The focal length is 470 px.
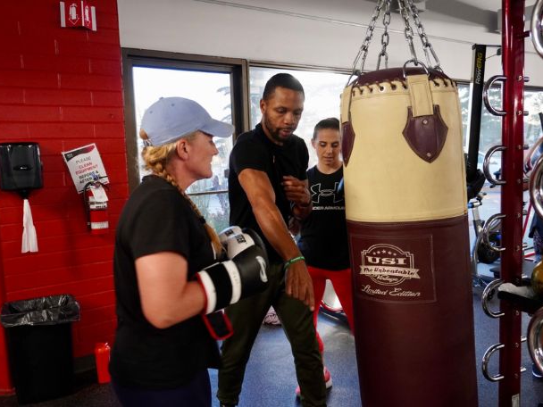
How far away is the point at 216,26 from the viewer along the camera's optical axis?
393 centimetres

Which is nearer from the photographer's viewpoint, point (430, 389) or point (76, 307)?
point (430, 389)

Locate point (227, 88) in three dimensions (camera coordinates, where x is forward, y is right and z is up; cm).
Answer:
(421, -40, 103)

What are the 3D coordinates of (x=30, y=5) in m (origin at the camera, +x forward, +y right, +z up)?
(2.69, -1.37, 1.12)

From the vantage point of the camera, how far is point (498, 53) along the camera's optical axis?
1676 millimetres

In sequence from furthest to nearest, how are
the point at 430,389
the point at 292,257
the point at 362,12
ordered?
the point at 362,12
the point at 292,257
the point at 430,389

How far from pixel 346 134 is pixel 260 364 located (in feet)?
6.35

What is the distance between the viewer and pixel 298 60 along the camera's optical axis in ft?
14.5

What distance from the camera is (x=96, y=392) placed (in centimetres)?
277

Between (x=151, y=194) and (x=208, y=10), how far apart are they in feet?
10.1

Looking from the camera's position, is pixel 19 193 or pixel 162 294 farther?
pixel 19 193

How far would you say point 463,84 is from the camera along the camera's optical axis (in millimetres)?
5791

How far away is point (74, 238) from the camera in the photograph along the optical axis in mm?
2917

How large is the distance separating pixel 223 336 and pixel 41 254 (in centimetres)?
196

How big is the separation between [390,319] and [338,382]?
1320 mm

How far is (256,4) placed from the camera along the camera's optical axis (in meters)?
4.10

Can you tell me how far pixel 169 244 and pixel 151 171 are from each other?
303 millimetres

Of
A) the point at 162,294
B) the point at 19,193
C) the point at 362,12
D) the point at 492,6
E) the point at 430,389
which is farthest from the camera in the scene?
the point at 492,6

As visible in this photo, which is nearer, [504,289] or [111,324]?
[504,289]

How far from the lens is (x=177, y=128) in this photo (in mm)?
1321

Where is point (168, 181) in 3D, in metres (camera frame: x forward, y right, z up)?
(1.28, -0.28, 0.06)

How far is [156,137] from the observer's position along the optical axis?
1.32 meters

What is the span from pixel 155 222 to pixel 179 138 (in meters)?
0.29
